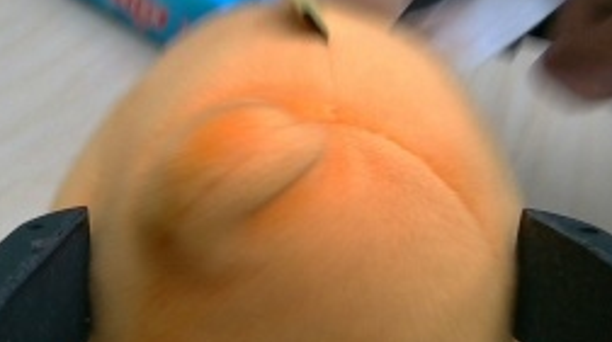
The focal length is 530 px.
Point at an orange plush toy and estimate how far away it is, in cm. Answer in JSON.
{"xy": [287, 180], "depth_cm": 7.7}
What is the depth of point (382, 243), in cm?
8.0
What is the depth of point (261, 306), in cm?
7.9
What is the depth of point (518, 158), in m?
0.288
